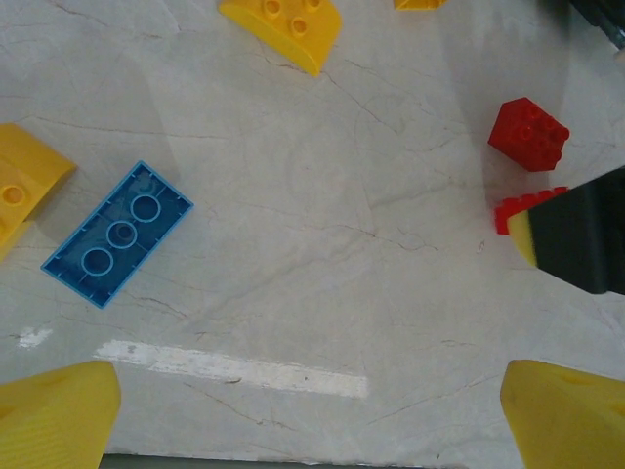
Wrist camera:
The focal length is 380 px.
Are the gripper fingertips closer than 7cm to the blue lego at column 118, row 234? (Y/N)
N
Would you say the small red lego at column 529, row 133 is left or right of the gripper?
Right
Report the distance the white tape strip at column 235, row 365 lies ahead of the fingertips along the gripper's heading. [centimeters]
Roughly 9.8cm
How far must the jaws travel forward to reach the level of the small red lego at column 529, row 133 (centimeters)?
Roughly 19.1cm
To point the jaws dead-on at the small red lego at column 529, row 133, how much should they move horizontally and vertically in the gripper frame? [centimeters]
Right: 14.9cm; up: 2.2cm
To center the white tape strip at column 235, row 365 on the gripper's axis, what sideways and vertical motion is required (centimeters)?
Left: 4.2cm; down: 9.2cm
